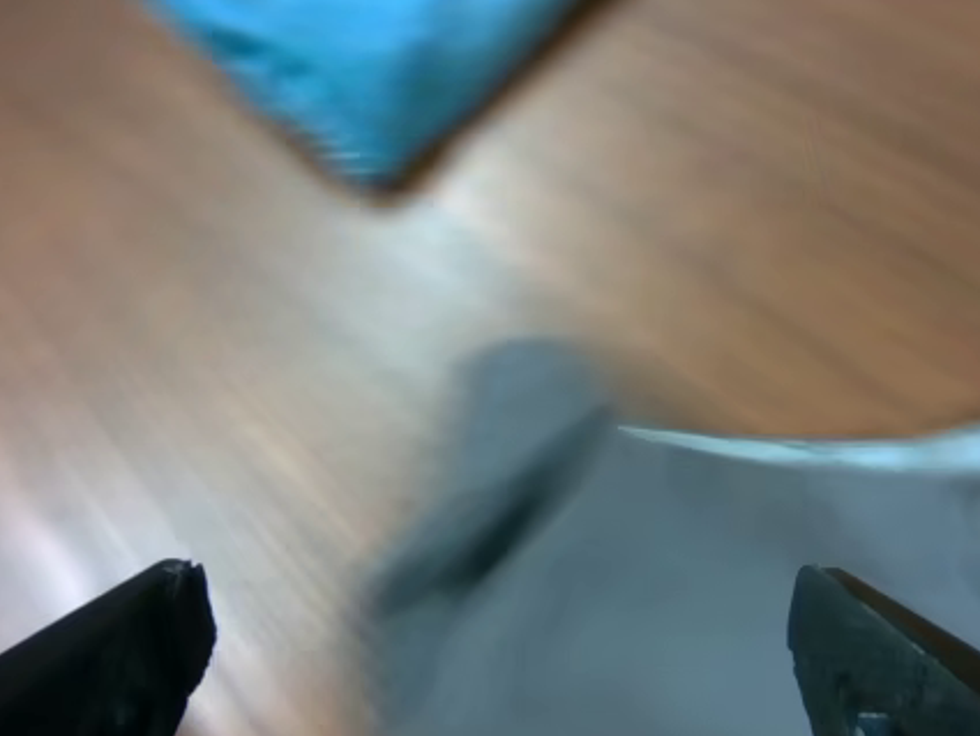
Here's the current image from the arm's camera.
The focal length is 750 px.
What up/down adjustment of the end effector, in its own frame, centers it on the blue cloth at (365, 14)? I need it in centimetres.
5.8 centimetres up.
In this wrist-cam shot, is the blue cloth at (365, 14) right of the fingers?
Nope.
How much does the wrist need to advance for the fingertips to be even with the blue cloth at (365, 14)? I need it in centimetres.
Roughly 30.8 centimetres.
